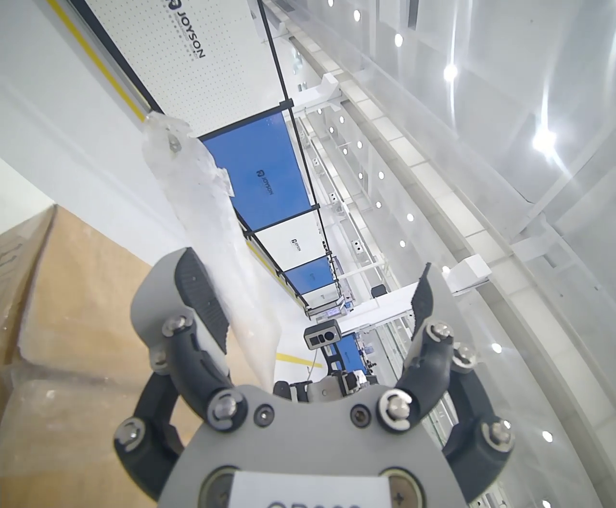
[INFO] the spot at 298,69 to the spot at 482,42 dist (metres): 5.32
[INFO] the spot at 308,236 to the spot at 125,297 dist (metres): 3.31
[INFO] the spot at 191,125 to the spot at 165,249 dist (metres): 1.18
